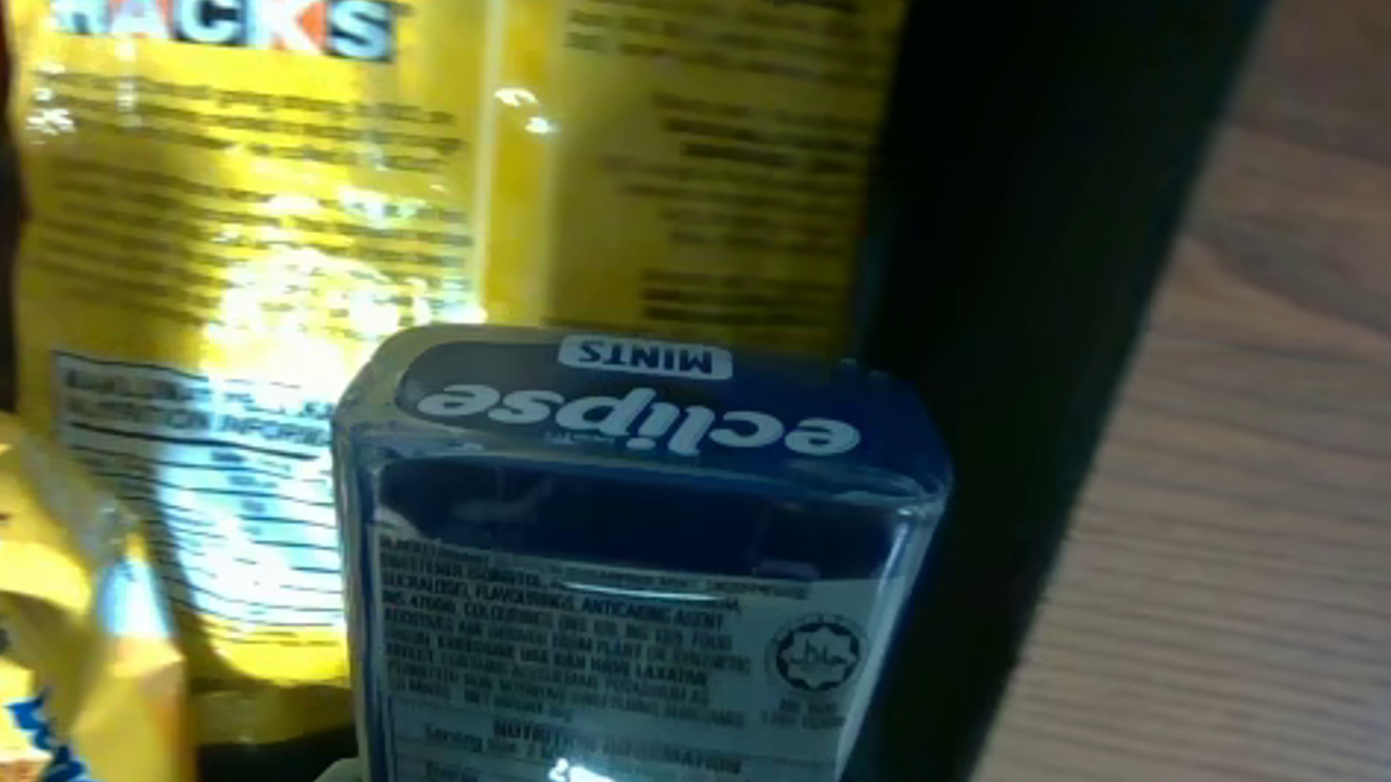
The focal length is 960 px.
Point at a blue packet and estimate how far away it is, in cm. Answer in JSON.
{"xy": [639, 510], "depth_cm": 5.8}
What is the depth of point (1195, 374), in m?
0.14
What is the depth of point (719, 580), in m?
0.06
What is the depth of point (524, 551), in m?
0.06
